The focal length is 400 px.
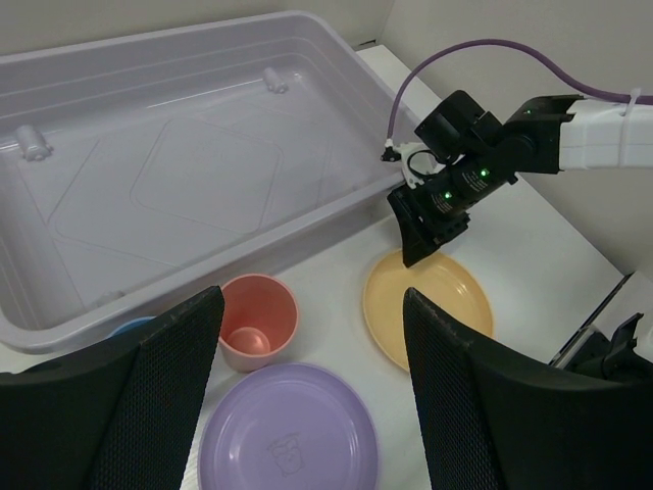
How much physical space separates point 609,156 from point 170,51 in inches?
23.71

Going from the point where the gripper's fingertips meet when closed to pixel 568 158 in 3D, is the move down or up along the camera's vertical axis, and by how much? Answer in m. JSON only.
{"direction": "up", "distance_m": 0.103}

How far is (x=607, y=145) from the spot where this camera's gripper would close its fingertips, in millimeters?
355

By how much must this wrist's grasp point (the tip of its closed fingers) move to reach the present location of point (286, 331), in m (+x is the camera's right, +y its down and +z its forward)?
(-0.038, 0.073, 0.288)

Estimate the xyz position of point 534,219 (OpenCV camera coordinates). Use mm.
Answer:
(385, -53, 739)

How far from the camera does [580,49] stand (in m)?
0.643

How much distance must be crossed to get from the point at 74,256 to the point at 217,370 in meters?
0.231

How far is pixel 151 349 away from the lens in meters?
0.089

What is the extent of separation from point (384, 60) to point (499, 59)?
24.8 centimetres

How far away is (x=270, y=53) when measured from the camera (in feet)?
2.416

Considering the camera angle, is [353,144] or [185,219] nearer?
[185,219]

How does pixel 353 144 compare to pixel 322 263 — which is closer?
pixel 322 263

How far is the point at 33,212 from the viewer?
51.3cm

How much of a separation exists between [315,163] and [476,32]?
1.365 feet

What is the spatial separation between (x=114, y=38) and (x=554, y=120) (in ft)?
1.896

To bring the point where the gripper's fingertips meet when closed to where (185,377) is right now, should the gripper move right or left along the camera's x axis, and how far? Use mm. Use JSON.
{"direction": "left", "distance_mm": 32}

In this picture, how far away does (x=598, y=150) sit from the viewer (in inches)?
14.43

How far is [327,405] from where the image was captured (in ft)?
1.587

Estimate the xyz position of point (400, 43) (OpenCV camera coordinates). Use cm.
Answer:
(16.7, -46.4, 89.9)

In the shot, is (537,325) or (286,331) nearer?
(286,331)

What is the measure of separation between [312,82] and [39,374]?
77.1 cm

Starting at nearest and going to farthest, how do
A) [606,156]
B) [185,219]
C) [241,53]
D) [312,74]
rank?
[606,156]
[185,219]
[241,53]
[312,74]

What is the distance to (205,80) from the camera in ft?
2.247

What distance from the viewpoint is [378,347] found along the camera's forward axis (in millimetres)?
542

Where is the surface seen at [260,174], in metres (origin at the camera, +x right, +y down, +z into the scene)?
(-0.104, -0.118, 0.636)

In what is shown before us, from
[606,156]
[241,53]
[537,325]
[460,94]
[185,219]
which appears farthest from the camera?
[241,53]

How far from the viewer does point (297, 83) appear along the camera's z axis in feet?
2.501
